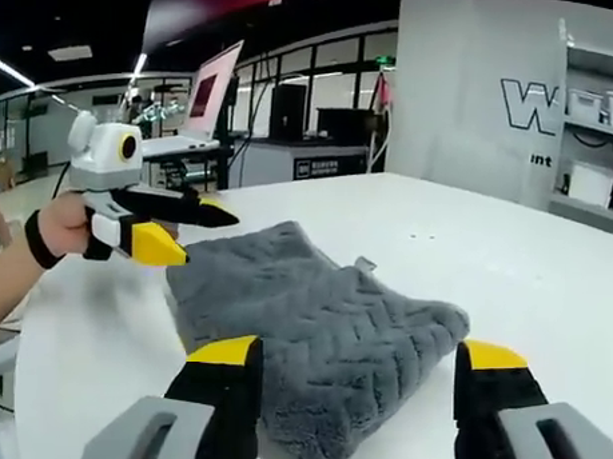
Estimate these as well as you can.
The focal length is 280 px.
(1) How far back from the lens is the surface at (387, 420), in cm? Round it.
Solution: 16 cm
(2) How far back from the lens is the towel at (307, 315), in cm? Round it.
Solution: 25 cm
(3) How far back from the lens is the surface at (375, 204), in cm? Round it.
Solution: 77 cm
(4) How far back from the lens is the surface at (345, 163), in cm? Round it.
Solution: 264 cm
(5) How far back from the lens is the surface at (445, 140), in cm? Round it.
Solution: 232 cm
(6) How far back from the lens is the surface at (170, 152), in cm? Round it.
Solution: 57 cm
